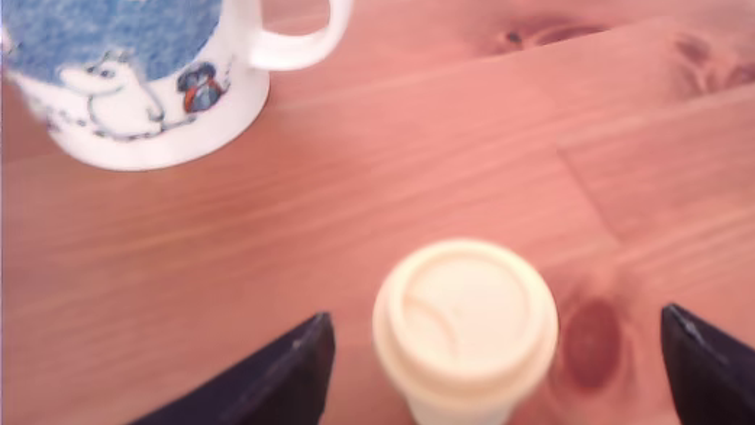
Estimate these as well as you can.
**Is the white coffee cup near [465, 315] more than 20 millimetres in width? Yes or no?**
yes

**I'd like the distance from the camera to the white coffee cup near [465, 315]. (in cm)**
13.0 centimetres

